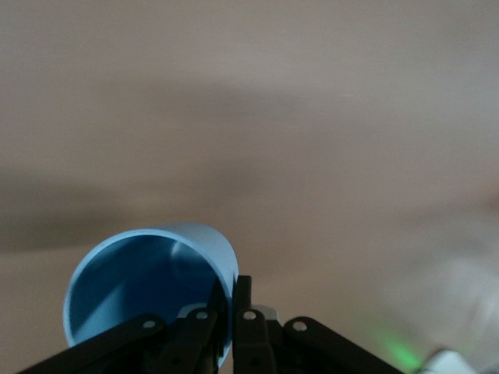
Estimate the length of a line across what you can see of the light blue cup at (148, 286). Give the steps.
Actual span ≈ 7.6 cm
Opposite edges: (72, 277), (232, 296)
Apparent span = √((232 − 72)² + (296 − 277)²) = 161 px
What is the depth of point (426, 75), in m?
0.469
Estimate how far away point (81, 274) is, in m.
0.143
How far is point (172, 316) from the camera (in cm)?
19.5
